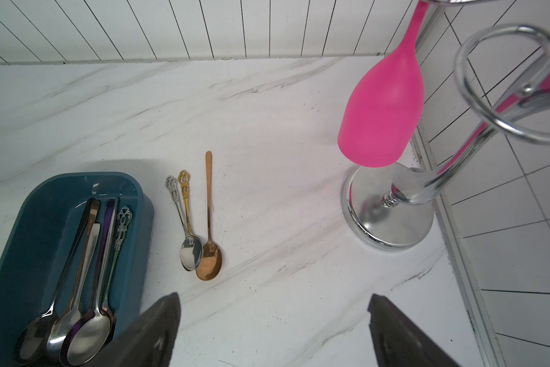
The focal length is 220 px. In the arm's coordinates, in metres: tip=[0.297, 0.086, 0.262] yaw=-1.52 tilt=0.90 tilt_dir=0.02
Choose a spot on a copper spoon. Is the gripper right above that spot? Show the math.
Copper spoon: pixel (208, 269)
Where the gripper would land: (269, 297)
Gap right in the image ≈ -0.088 m
Gap up in the image ≈ 0.034 m
Image right, in the arm's axes = (cos(yaw), sin(yaw)) = (cos(-1.52), sin(-1.52)) = (0.051, -0.999)
Image up, in the arm's axes = (-sin(yaw), cos(yaw)) = (0.999, 0.051)
Move = gap right × image right + gap up × image up = -0.088 × (0.051, -0.999) + 0.034 × (0.999, 0.051) = (0.029, 0.090) m
Target = tip + move = (0.297, 0.086) + (0.029, 0.090) = (0.326, 0.176) m
Length of the move = √(0.029² + 0.090²) = 0.095 m
Lined up (within 0.02 m)? 0.095 ≥ 0.02, so no
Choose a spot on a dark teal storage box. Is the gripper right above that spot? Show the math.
Dark teal storage box: pixel (33, 258)
Where the gripper would land: (269, 297)
Gap right in the image ≈ -0.333 m
Gap up in the image ≈ 0.044 m
Image right, in the arm's axes = (cos(yaw), sin(yaw)) = (cos(-1.52), sin(-1.52)) = (0.051, -0.999)
Image up, in the arm's axes = (-sin(yaw), cos(yaw)) = (0.999, 0.051)
Move = gap right × image right + gap up × image up = -0.333 × (0.051, -0.999) + 0.044 × (0.999, 0.051) = (0.027, 0.335) m
Target = tip + move = (0.297, 0.086) + (0.027, 0.335) = (0.324, 0.421) m
Length of the move = √(0.027² + 0.335²) = 0.336 m
Lined up (within 0.02 m)? 0.336 ≥ 0.02, so no
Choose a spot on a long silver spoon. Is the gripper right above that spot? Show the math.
Long silver spoon: pixel (29, 349)
Where the gripper would land: (269, 297)
Gap right in the image ≈ -0.302 m
Gap up in the image ≈ -0.057 m
Image right, in the arm's axes = (cos(yaw), sin(yaw)) = (cos(-1.52), sin(-1.52)) = (0.051, -0.999)
Image up, in the arm's axes = (-sin(yaw), cos(yaw)) = (0.999, 0.051)
Move = gap right × image right + gap up × image up = -0.302 × (0.051, -0.999) + (-0.057) × (0.999, 0.051) = (-0.072, 0.299) m
Target = tip + move = (0.297, 0.086) + (-0.072, 0.299) = (0.225, 0.385) m
Length of the move = √((-0.072)² + 0.299²) = 0.308 m
Lined up (within 0.02 m)? 0.308 ≥ 0.02, so no
